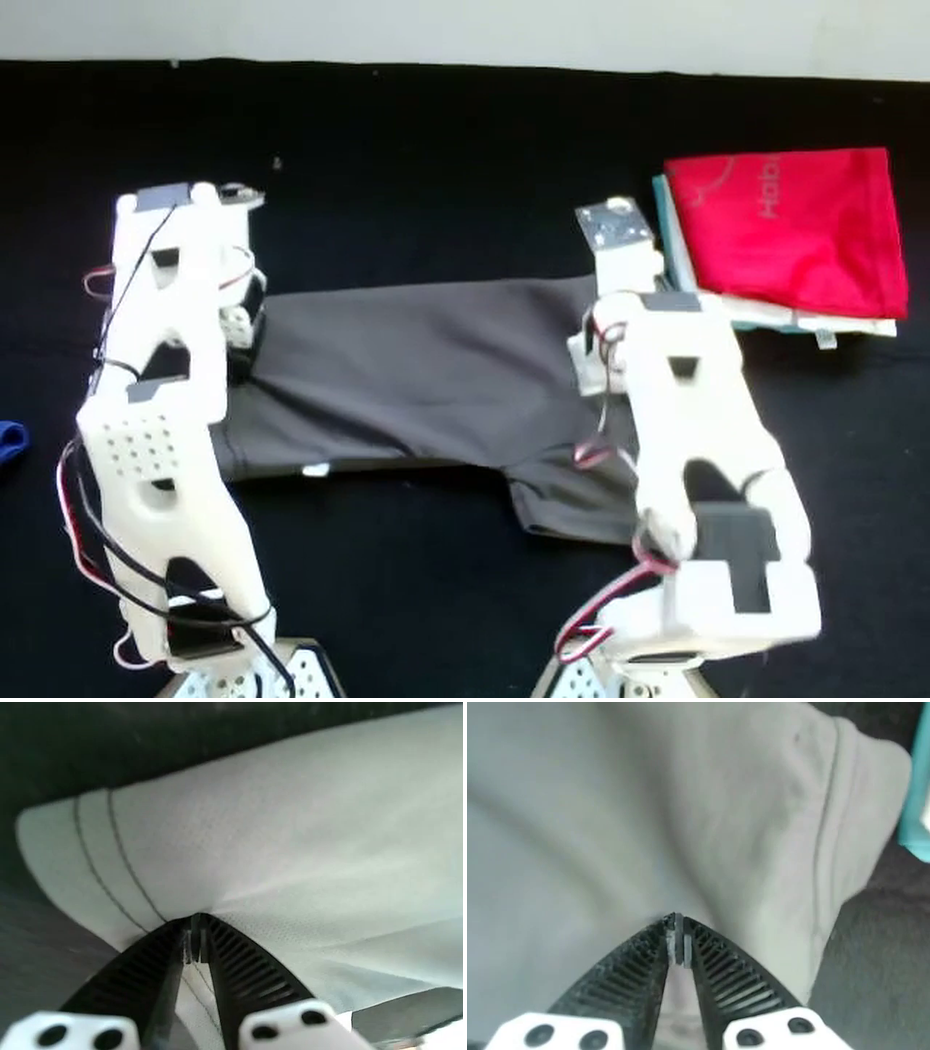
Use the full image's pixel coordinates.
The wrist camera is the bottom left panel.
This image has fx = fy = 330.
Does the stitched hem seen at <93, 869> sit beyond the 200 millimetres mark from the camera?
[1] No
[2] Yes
1
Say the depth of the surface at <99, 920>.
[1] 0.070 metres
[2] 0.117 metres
2
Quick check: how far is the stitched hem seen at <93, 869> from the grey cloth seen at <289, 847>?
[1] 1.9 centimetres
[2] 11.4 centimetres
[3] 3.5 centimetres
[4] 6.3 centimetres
4
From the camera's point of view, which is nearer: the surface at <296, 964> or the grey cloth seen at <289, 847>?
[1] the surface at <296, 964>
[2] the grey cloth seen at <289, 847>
2
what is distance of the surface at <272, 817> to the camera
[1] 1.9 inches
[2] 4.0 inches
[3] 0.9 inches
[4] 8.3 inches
2
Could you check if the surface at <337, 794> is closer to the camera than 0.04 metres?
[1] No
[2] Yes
1
